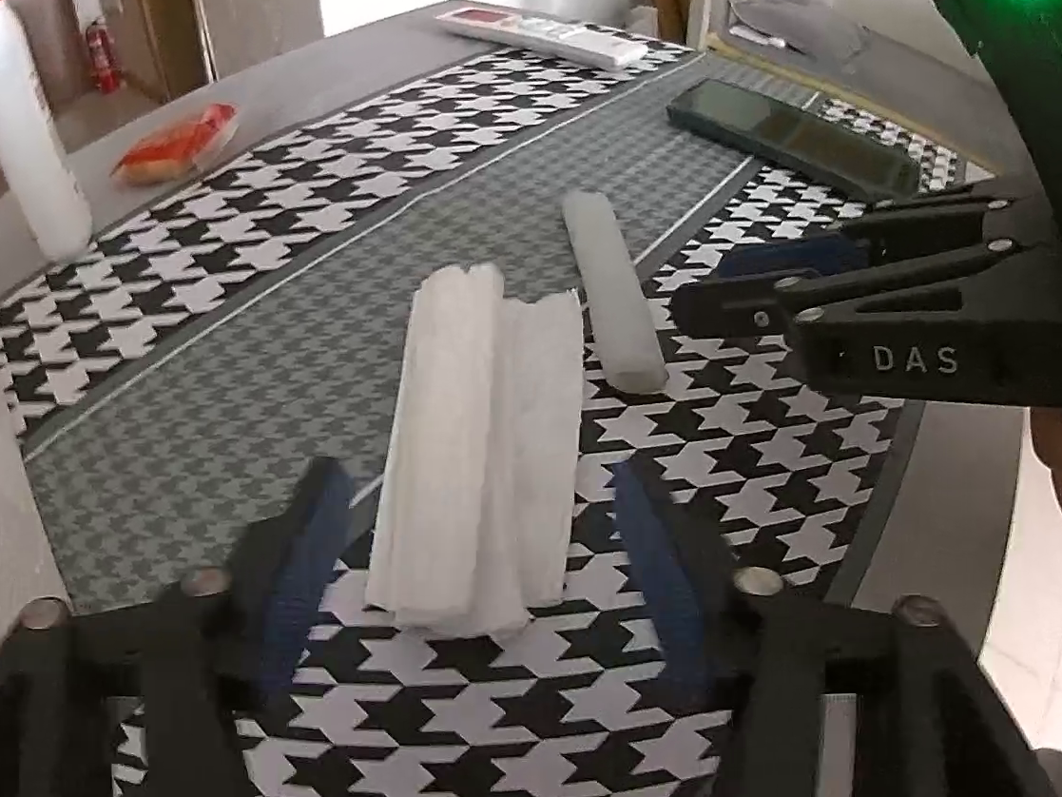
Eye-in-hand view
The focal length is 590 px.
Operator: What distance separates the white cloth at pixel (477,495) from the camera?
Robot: It's 15.1 cm away.
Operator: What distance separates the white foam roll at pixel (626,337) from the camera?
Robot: It's 19.7 cm away.
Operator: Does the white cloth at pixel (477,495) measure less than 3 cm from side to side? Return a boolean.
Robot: false
